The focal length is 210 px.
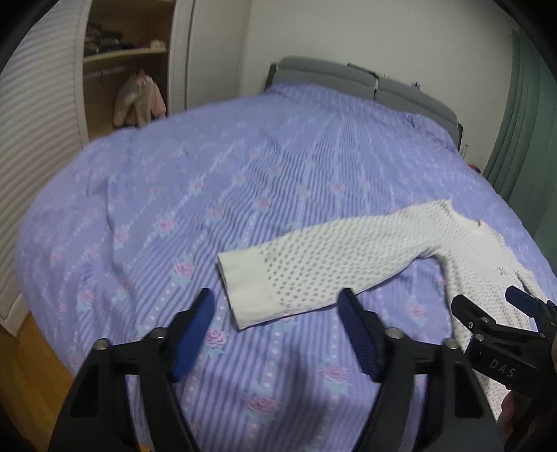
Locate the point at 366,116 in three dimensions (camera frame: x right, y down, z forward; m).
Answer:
(0.550, -0.728, 1.077)

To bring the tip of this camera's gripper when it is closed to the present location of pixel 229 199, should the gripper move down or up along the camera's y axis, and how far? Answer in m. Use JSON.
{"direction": "up", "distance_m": 0.084}

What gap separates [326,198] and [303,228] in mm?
79

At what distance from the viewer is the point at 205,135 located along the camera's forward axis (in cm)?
44.6

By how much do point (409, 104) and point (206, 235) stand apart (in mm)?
2029

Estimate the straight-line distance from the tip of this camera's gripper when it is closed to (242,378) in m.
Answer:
0.07

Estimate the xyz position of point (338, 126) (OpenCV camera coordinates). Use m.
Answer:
(0.217, -0.381, 0.654)

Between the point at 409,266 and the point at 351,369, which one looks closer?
the point at 351,369

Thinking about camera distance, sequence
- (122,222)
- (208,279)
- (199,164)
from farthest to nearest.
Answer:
(199,164) → (122,222) → (208,279)

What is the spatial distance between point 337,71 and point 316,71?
0.19m

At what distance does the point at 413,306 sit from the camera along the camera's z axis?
7.81 inches

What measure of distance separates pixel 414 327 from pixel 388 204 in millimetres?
205

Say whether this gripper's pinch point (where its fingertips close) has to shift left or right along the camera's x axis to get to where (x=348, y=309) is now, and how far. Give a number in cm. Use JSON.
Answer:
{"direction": "right", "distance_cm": 3.5}

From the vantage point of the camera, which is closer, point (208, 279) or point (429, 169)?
point (208, 279)

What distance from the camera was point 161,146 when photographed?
0.39 m

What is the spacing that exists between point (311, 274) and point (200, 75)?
1.86 m

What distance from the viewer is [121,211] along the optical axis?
23.7 centimetres

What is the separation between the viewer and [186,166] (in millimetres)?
334

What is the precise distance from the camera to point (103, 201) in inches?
9.96

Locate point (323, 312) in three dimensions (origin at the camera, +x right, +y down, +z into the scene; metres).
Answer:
(0.045, 0.072, 0.190)

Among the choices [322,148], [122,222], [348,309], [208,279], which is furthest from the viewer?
[322,148]

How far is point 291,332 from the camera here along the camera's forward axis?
16.9 centimetres

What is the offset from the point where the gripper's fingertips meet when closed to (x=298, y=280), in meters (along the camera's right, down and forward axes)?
(0.022, 0.008, 0.071)

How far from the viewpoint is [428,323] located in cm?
18.2

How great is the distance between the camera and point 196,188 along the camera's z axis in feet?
0.95

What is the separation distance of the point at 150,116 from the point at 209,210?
4.835 feet

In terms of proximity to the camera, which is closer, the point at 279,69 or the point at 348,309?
the point at 348,309
